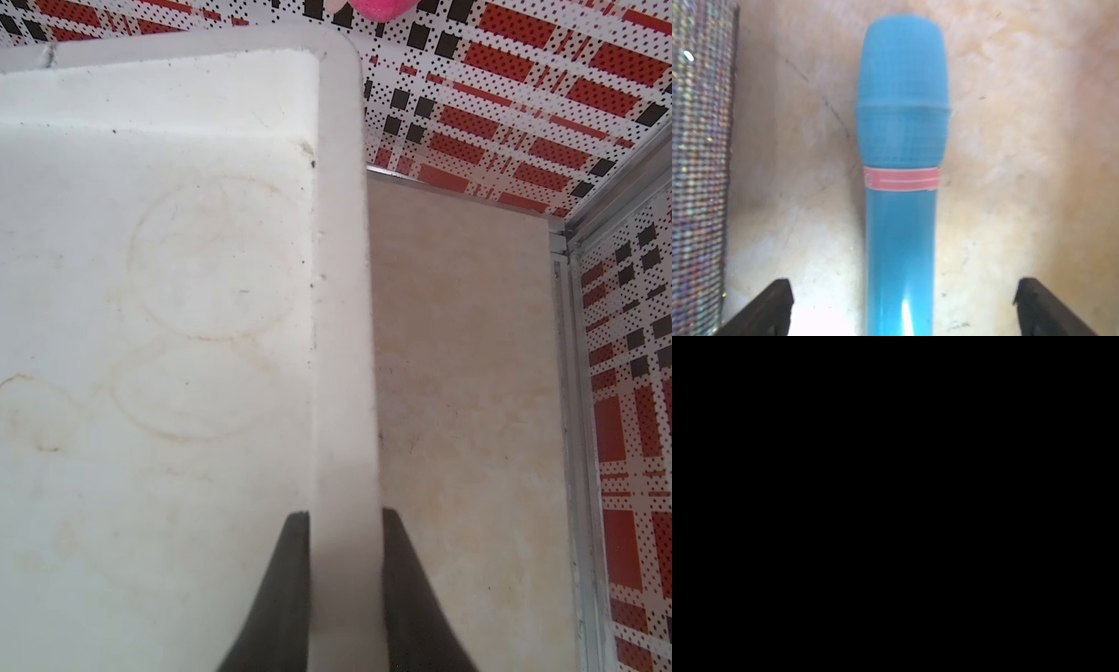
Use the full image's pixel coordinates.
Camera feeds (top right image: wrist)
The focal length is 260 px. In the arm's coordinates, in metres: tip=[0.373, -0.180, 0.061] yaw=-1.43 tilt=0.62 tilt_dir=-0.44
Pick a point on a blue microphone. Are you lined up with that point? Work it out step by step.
Blue microphone: pixel (902, 140)
Spot straight below the gripper: (884, 266)
Offset right in the picture ≈ 0.005 m
Offset up in the picture ≈ 0.053 m
Picture right, in the arm's axes = (cos(yaw), sin(yaw)) = (cos(-1.43), sin(-1.43)) = (0.140, -0.990)
Picture up, in the arm's axes = (-sin(yaw), cos(yaw)) = (0.990, 0.140)
Move = offset right × picture right + offset up × picture up = 0.005 × (0.140, -0.990) + 0.053 × (0.990, 0.140) = (0.053, 0.002) m
New position = tip + move = (0.373, -0.180) + (0.053, 0.002) = (0.426, -0.178) m
Distance to move = √(0.053² + 0.002²) = 0.053 m
Lined up (within 0.02 m)? 0.053 ≥ 0.02, so no
